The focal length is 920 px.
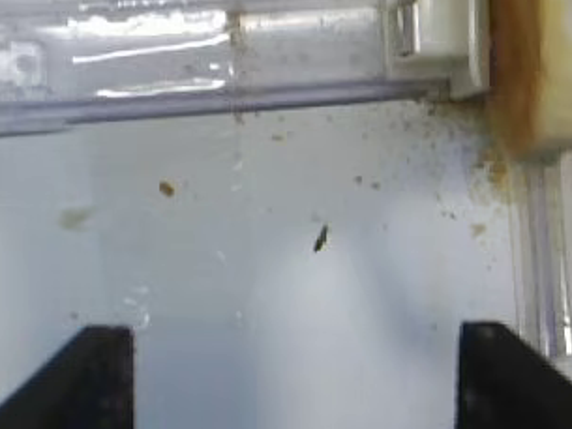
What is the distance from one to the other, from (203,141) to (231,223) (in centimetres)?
2.6

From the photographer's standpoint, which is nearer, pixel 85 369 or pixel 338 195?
pixel 85 369

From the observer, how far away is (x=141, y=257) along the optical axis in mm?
271

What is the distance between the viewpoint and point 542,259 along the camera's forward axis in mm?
277

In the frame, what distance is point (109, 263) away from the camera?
270 mm

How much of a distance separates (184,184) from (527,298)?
0.11 meters

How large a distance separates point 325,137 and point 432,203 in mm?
38

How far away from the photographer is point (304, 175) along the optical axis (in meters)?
0.27

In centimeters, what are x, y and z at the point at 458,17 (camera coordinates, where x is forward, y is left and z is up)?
(22.5, -4.3, 4.9)

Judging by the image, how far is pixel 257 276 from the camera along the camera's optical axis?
273 mm

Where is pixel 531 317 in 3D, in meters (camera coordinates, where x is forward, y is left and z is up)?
(0.278, -0.074, -0.031)

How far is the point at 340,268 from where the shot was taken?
27.4 cm

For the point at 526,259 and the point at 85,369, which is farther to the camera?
the point at 526,259

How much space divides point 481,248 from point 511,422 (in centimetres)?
18.4

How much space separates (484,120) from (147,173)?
0.333 feet

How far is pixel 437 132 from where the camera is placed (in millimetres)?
273

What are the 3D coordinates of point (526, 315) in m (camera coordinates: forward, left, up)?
(0.278, -0.072, -0.030)

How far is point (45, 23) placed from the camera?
10.39 inches

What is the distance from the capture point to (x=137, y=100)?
0.27 metres

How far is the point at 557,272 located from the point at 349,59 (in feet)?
0.29
